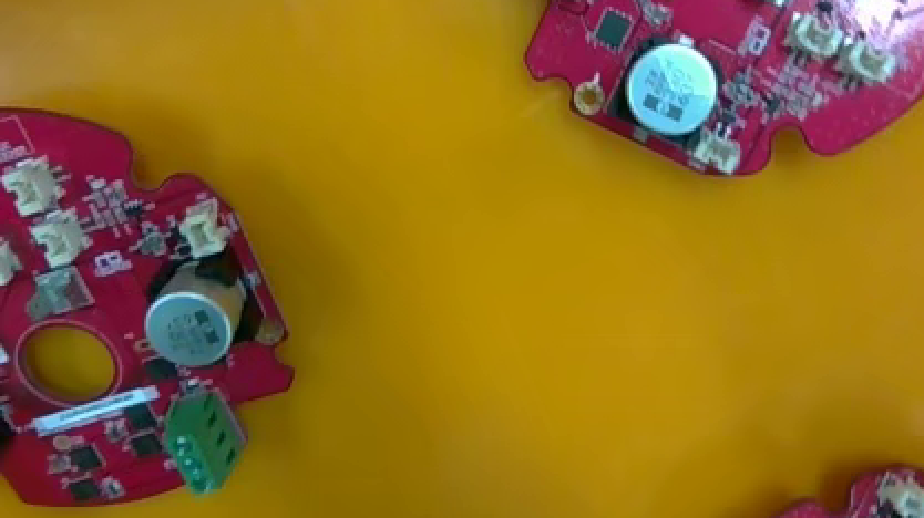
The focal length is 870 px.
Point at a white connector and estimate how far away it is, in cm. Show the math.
Pixel: (200, 229)
Edge pixels: (193, 204), (213, 254)
Span in pixels = sqrt((213 - 193)^2 + (254 - 204)^2) = 54 px
Physical span: about 1.1 cm
Depth = focal length * physical span / span in pixels = 870 * 1.1 / 54 = 17.7 cm
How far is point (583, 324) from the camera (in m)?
0.191
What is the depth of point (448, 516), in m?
0.204
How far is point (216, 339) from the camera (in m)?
0.162
